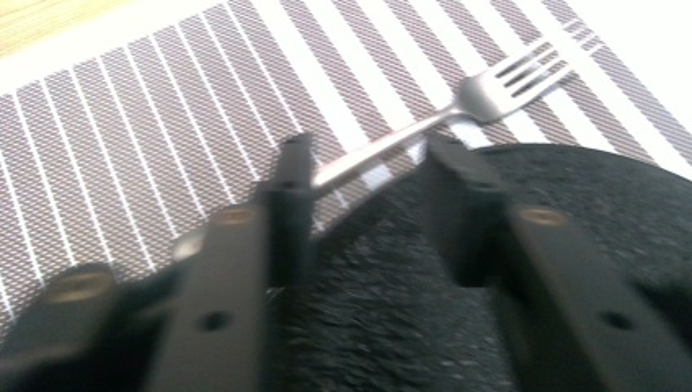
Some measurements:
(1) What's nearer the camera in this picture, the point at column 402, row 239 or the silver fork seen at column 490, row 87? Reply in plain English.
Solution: Of the point at column 402, row 239 and the silver fork seen at column 490, row 87, the camera is closer to the point at column 402, row 239.
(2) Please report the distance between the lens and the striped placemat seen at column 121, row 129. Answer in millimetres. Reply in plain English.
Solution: Along the camera's viewing axis, the striped placemat seen at column 121, row 129 is 143 mm out.
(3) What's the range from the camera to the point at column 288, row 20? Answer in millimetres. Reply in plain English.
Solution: In this image, the depth of the point at column 288, row 20 is roughly 162 mm.
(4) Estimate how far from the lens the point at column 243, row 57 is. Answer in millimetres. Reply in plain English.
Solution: From the viewpoint of this photo, the point at column 243, row 57 is 156 mm away.
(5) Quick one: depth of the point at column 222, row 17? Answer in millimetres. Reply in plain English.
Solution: The distance between the lens and the point at column 222, row 17 is 162 mm.
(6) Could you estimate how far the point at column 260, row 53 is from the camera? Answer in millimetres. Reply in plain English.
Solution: The point at column 260, row 53 lies at roughly 157 mm from the camera.
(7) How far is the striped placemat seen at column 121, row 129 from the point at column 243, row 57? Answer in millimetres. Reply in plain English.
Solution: The distance separating the striped placemat seen at column 121, row 129 and the point at column 243, row 57 is roughly 59 mm.
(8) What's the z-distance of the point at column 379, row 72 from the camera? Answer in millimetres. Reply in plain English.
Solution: From the lens, the point at column 379, row 72 is about 155 mm away.
